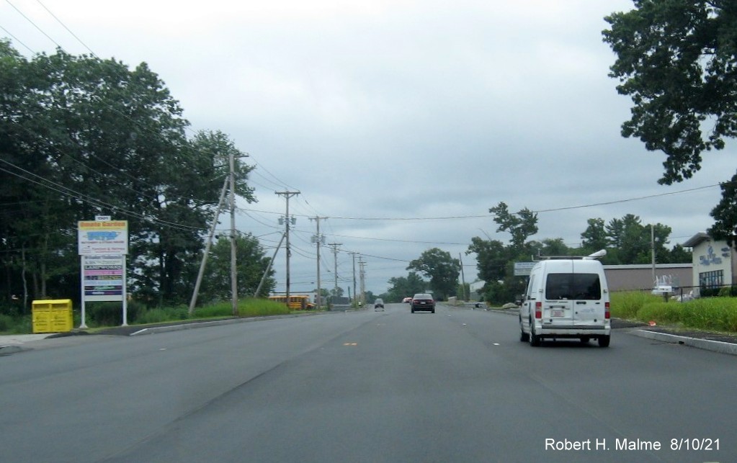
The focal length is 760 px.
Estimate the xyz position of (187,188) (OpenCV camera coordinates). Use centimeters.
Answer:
(-1453, -347, 6128)

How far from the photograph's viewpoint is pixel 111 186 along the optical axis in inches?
2189

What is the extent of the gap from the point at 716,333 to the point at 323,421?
16065 millimetres

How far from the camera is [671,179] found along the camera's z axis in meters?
28.9

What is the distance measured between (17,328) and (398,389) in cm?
2737

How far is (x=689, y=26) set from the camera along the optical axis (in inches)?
1016

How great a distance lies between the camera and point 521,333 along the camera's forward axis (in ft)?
73.4

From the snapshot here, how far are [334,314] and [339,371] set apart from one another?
5318cm

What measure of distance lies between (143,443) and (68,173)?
48.0m

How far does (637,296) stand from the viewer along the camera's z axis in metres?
33.1

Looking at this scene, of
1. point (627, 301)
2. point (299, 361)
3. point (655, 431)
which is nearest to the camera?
point (655, 431)

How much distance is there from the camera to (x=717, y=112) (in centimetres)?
2748

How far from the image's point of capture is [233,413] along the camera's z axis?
9852mm

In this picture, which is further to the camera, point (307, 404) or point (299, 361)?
point (299, 361)

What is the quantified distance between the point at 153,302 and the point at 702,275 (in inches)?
1699

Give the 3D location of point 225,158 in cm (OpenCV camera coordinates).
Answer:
(-1281, -660, 6850)

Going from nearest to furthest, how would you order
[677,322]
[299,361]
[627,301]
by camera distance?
[299,361] → [677,322] → [627,301]

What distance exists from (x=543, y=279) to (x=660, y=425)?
10973 mm

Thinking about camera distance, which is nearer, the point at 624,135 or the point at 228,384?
the point at 228,384

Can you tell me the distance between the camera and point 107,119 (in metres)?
52.5

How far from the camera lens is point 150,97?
54688 mm

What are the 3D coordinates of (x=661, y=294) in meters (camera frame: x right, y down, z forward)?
(14.43, 3.08, 37.53)

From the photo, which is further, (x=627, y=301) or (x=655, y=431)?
(x=627, y=301)
